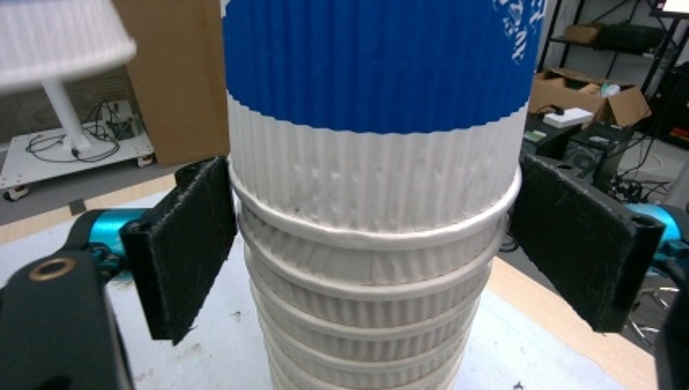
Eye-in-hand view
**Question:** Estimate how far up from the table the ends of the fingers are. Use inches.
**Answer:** The tips are 9.9 in up.

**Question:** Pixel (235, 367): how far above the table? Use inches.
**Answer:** Its height is 0.0 in.

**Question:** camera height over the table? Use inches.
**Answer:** It's 12.4 in up.

